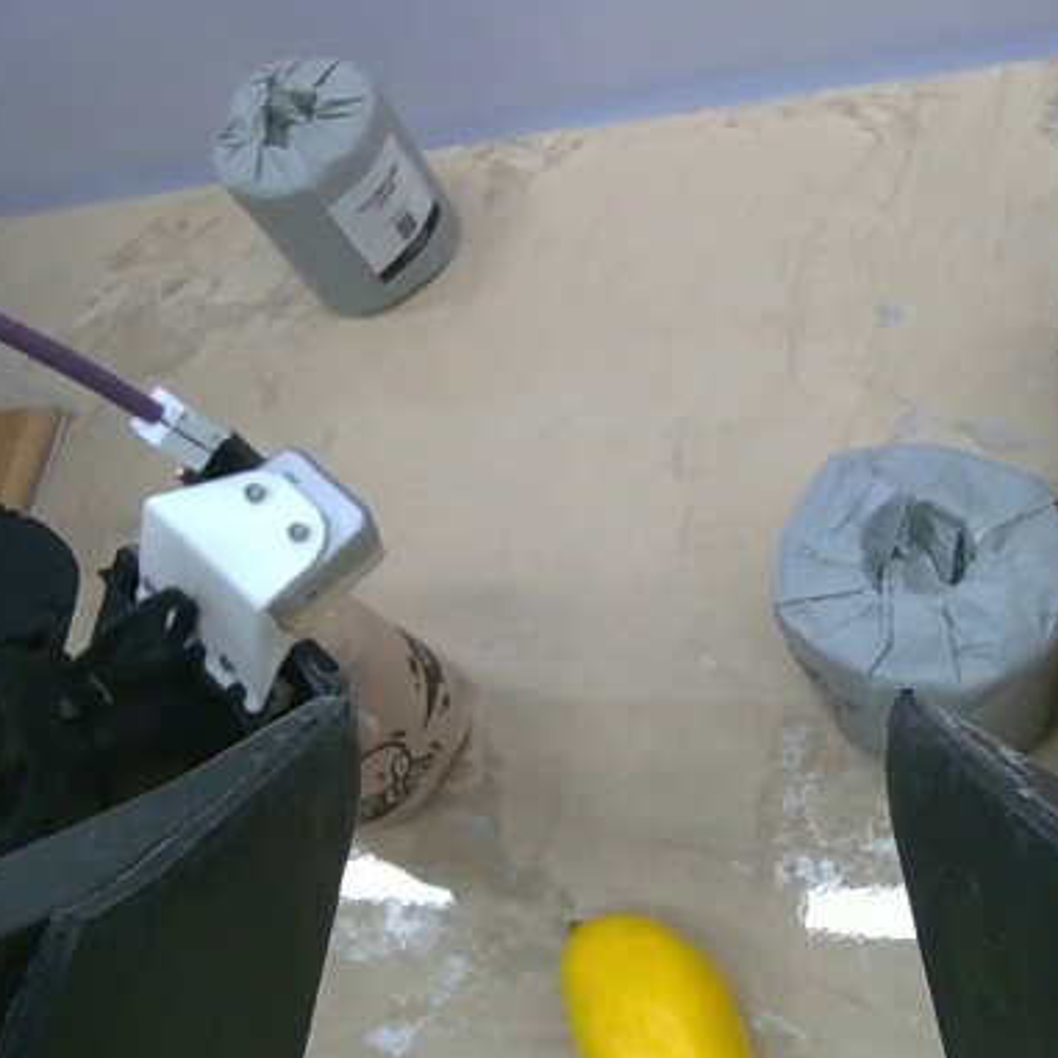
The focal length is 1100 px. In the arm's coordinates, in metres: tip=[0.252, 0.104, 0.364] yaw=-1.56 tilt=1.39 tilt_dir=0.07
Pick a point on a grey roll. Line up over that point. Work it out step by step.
Grey roll: at (928, 578)
Where the gripper would land: (870, 1029)
Offset right in the image ≈ 0.048 m
Offset up in the image ≈ 0.143 m
Image right, in the arm's axes = (cos(yaw), sin(yaw)) = (cos(-1.56), sin(-1.56)) = (0.011, -1.000)
Image up, in the arm's axes = (-sin(yaw), cos(yaw)) = (1.000, 0.011)
Move = offset right × image right + offset up × image up = 0.048 × (0.011, -1.000) + 0.143 × (1.000, 0.011) = (0.144, -0.046) m
Goal = tip + move = (0.252, 0.104) + (0.144, -0.046) = (0.396, 0.058) m
Length of the move = √(0.144² + (-0.046)²) = 0.151 m
Already lined up (within 0.02 m)? 0.151 ≥ 0.02, so no
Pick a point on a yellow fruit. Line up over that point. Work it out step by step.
Yellow fruit: at (656, 1028)
Where the gripper would land: (870, 1029)
Offset right in the image ≈ -0.075 m
Offset up in the image ≈ -0.003 m
Image right, in the arm's axes = (cos(yaw), sin(yaw)) = (cos(-1.56), sin(-1.56)) = (0.011, -1.000)
Image up, in the arm's axes = (-sin(yaw), cos(yaw)) = (1.000, 0.011)
Move = offset right × image right + offset up × image up = -0.075 × (0.011, -1.000) + (-0.003) × (1.000, 0.011) = (-0.004, 0.075) m
Goal = tip + move = (0.252, 0.104) + (-0.004, 0.075) = (0.248, 0.179) m
Length of the move = √((-0.004)² + 0.075²) = 0.075 m
Already lined up (within 0.02 m)? 0.075 ≥ 0.02, so no
